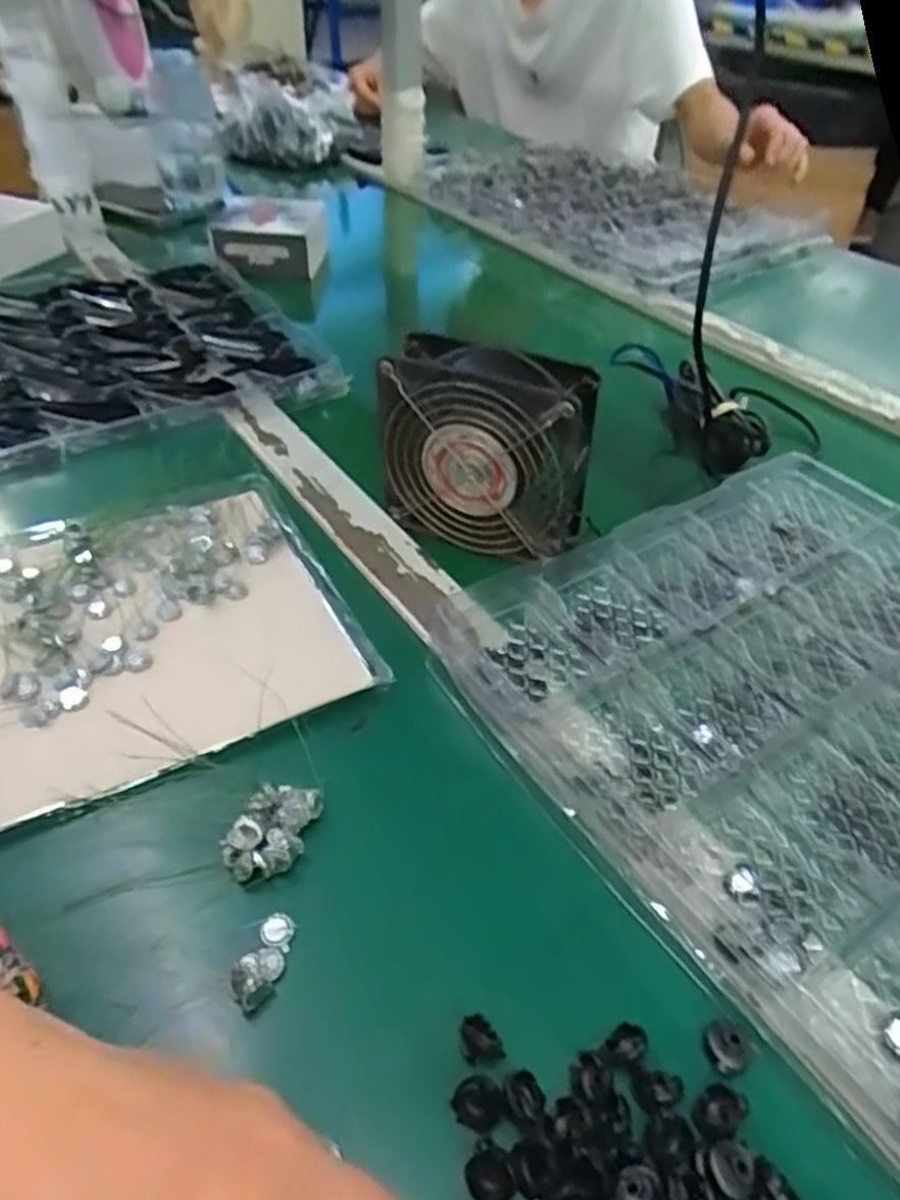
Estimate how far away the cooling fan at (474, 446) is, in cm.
45.2
